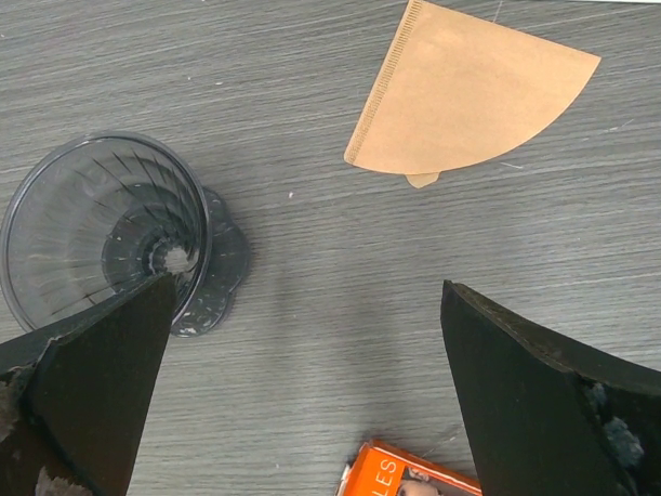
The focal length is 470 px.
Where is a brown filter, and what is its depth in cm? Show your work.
Location: (478, 81)
Edges: (377, 75), (537, 133)
Size in pixels = sqrt((537 - 377)**2 + (133 - 75)**2) = 170 px
True size ~ 10.0 cm
Distance from the camera = focal length * true size / size in pixels = 470 * 10.0 / 170 = 27.6 cm
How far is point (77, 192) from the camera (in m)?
0.24
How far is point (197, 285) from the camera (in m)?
0.21
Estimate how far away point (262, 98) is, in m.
0.30
